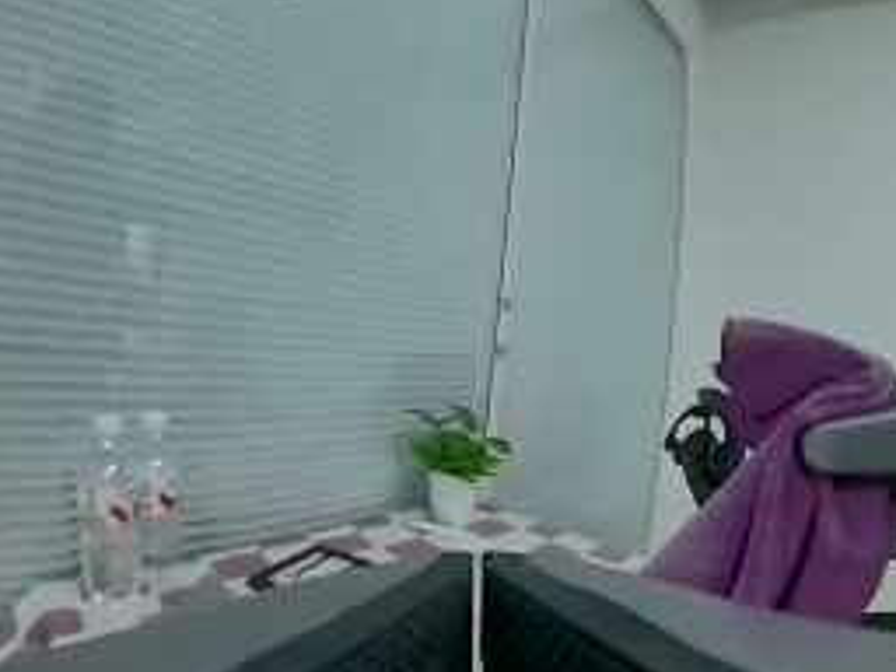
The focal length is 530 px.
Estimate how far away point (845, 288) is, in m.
1.675
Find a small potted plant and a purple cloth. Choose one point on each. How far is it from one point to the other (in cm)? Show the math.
Small potted plant: at (456, 449), depth ≈ 96.5 cm
Purple cloth: at (799, 544), depth ≈ 20.6 cm
Difference in the image plane ≈ 25.8 cm
Depth difference = 96.5 − 20.6 = 75.9 cm
Total distance = √(difference in the image plane² + depth difference²) = √(25.8² + 75.9²) = 80.2 cm
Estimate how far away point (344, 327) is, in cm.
89.3
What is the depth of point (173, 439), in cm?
67.3
